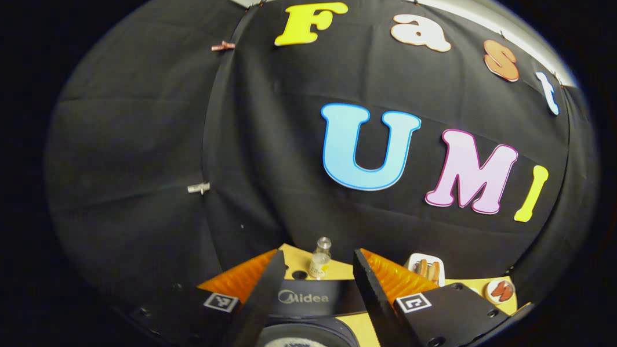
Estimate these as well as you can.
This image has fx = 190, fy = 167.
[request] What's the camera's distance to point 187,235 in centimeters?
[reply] 67.3
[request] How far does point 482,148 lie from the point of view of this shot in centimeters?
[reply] 42.9
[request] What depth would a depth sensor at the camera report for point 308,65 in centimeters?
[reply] 61.0
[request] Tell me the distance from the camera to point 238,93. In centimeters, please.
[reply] 71.6
